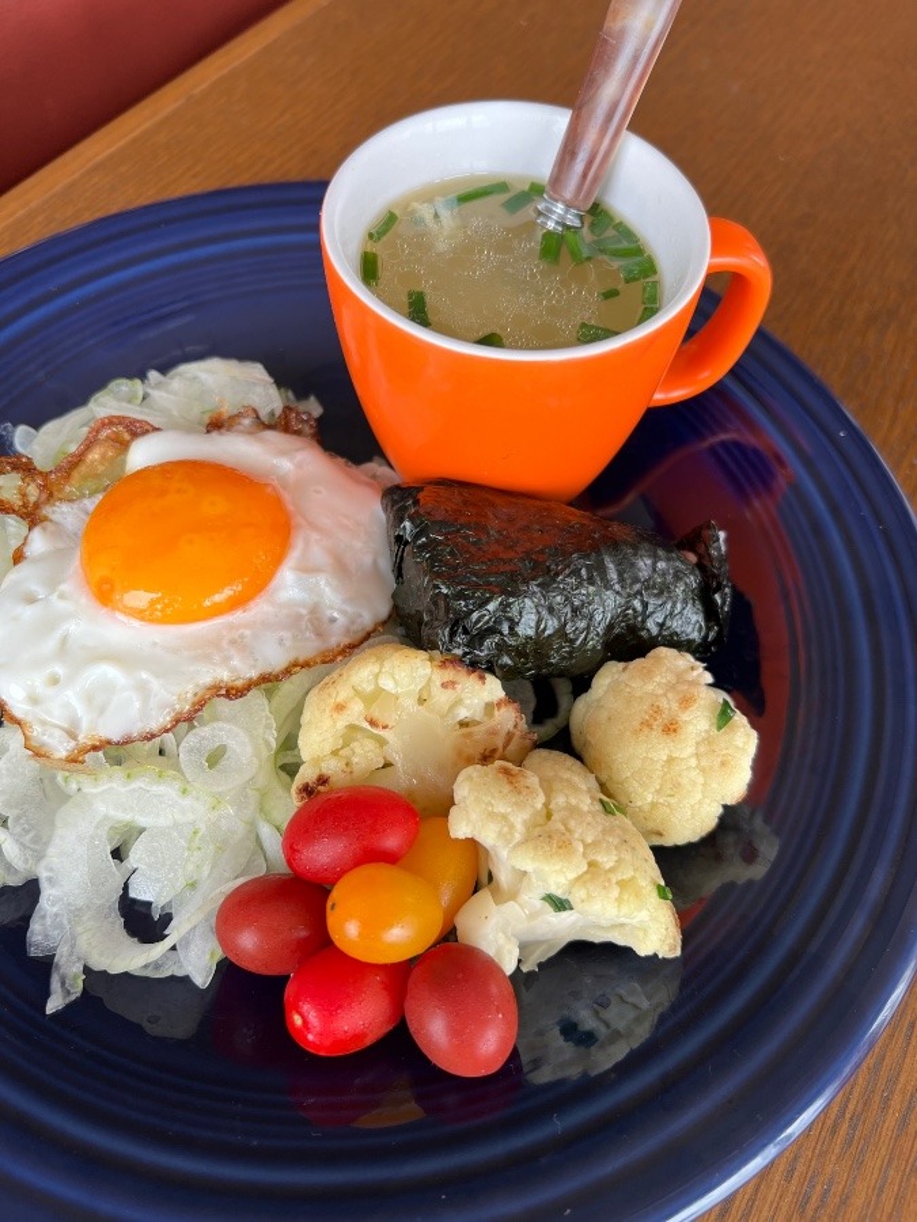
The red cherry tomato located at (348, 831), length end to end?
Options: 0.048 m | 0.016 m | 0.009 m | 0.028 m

0.028 m

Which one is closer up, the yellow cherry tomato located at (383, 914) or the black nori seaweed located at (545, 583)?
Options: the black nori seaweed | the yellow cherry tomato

the yellow cherry tomato

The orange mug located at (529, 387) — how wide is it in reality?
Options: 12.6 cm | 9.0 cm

9.0 cm

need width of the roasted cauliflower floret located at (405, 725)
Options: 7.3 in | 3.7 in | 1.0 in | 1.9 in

1.9 in

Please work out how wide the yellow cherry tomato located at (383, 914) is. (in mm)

20 mm.

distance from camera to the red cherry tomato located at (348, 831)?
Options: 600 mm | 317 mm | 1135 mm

317 mm

